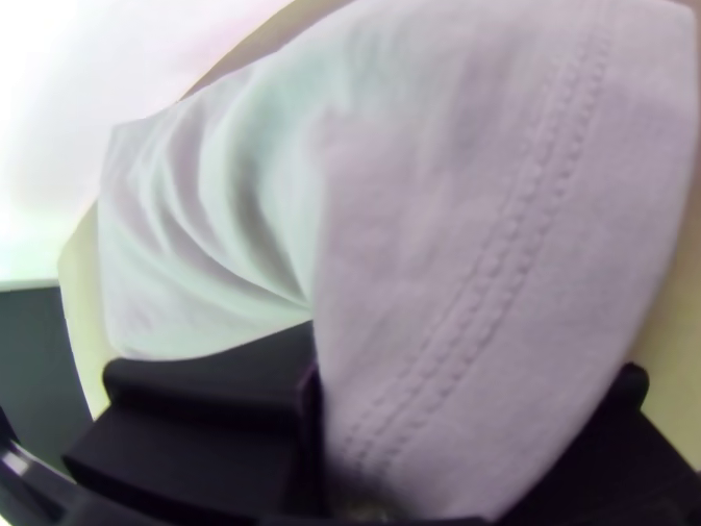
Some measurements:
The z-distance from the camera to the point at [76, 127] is 9.4 inches.
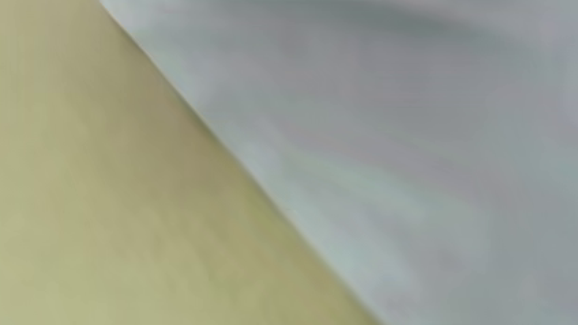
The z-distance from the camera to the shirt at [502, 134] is 9.6 inches.
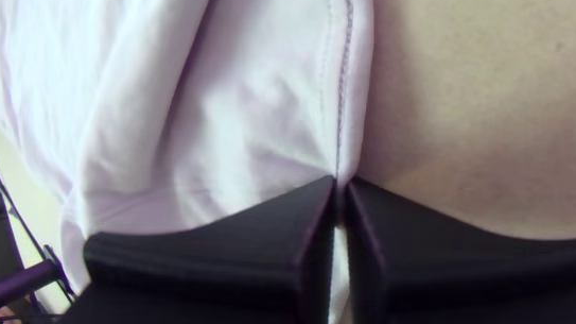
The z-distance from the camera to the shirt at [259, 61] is 4.5 inches.
